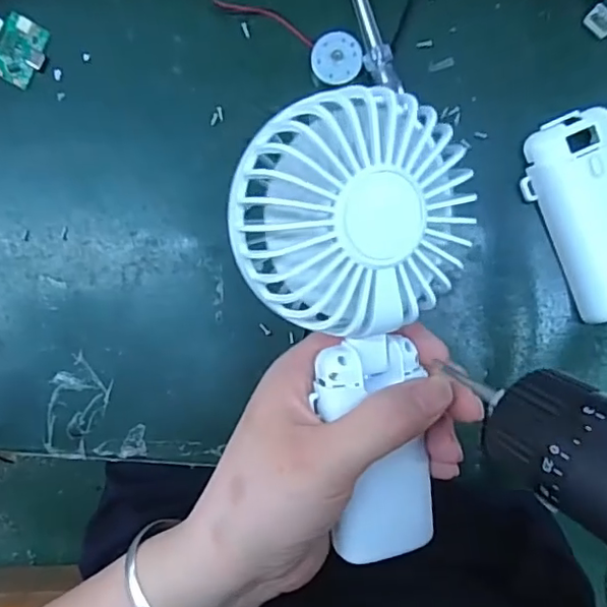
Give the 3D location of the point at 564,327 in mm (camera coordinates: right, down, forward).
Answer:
(127, 14, 300)

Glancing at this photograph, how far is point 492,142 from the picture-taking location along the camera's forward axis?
308 millimetres

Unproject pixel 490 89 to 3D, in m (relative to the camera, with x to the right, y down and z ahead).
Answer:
(0.089, -0.100, 0.311)

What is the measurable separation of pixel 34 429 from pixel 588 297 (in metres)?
0.288

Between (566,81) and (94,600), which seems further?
(566,81)

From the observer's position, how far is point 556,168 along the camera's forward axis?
0.292m

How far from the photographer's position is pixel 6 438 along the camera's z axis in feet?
0.991

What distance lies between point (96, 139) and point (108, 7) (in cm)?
6.4

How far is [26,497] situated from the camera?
1.024 metres

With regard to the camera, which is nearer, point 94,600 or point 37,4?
point 94,600

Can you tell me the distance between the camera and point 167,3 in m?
0.315

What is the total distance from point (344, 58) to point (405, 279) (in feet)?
0.436

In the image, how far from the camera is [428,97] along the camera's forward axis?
1.017ft

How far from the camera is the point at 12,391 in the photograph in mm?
306

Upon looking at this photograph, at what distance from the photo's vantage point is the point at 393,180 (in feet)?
0.698

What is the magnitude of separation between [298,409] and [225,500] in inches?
1.80

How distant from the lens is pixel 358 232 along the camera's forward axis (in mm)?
211

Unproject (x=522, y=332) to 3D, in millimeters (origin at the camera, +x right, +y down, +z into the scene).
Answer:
(108, 16, 303)

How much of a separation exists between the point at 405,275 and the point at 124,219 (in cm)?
16.0

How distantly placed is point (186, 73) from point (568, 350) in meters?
0.234
